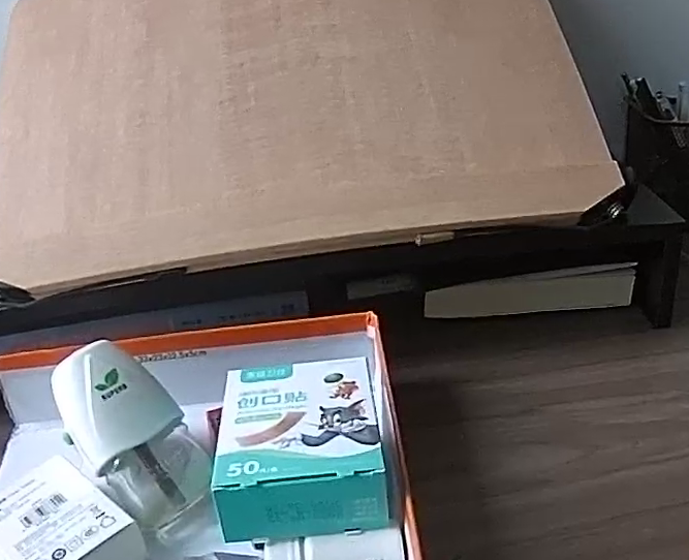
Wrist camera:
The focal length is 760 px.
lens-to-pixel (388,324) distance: 503 mm
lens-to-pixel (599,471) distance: 365 mm
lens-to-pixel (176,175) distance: 451 mm
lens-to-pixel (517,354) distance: 461 mm
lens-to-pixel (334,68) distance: 487 mm
